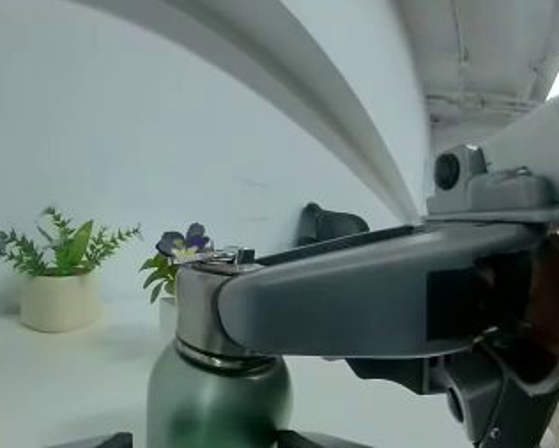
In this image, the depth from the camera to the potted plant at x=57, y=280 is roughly 26 cm.
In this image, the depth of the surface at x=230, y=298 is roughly 8 cm.
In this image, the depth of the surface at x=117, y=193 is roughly 45 cm.
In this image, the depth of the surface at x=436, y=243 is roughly 7 cm.
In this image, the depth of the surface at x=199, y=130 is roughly 62 cm.
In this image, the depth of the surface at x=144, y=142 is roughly 50 cm.
